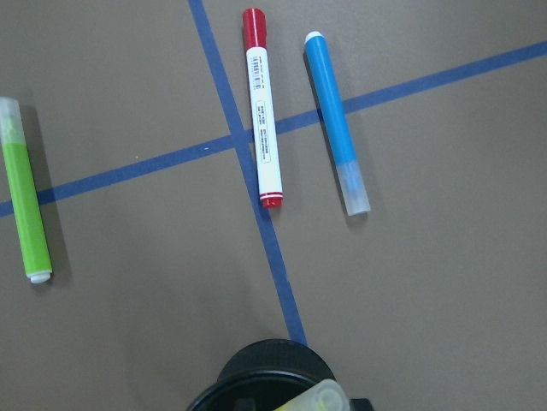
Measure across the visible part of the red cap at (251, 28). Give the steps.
True span ≈ 1.5 cm
Endpoints: (243, 29), (265, 27)
Span in the image = √((265 - 243)² + (29 - 27)²) = 22 px
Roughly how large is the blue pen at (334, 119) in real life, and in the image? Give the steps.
True span ≈ 13.3 cm
Endpoints: (312, 31), (359, 212)
Span in the image = √((359 - 312)² + (212 - 31)²) = 187 px
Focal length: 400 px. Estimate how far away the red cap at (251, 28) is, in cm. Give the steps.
Distance from the camera = focal length · true span / span in the image = 400 · 1.5 / 22 = 27.3 cm
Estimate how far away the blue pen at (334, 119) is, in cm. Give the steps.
Distance from the camera = focal length · true span / span in the image = 400 · 13.3 / 187 = 28.4 cm
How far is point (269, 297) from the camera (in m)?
0.266
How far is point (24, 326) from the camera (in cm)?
26.7
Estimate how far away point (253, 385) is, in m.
0.182
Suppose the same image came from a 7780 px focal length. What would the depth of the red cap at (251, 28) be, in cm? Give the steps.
Distance from the camera = focal length · true span / span in the image = 7780 · 1.5 / 22 = 530.5 cm
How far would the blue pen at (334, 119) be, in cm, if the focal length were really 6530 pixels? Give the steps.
Distance from the camera = focal length · true span / span in the image = 6530 · 13.3 / 187 = 464.4 cm
